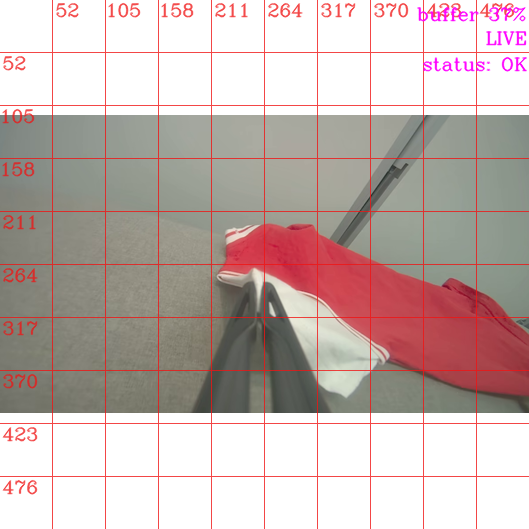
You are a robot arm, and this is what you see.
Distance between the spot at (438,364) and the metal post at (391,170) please ~450 mm
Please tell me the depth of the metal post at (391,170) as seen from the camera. ~506 mm
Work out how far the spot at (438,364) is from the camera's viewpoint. ~209 mm
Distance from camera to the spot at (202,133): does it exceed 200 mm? yep
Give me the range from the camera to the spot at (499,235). ~615 mm
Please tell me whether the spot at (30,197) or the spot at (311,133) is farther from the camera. the spot at (311,133)
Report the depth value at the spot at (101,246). ~186 mm
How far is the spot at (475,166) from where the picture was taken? ~496 mm
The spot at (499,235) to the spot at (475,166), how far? ~272 mm
